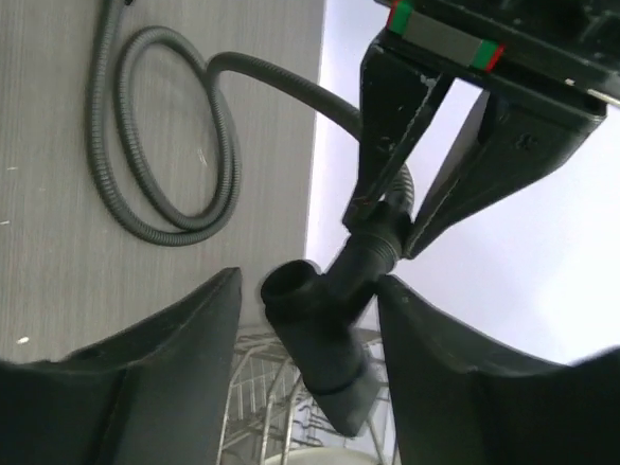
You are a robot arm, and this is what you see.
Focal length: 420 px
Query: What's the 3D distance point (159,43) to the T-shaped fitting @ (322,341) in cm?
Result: 34.4
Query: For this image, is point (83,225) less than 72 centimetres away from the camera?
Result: Yes.
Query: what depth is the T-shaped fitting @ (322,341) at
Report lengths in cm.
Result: 12.1
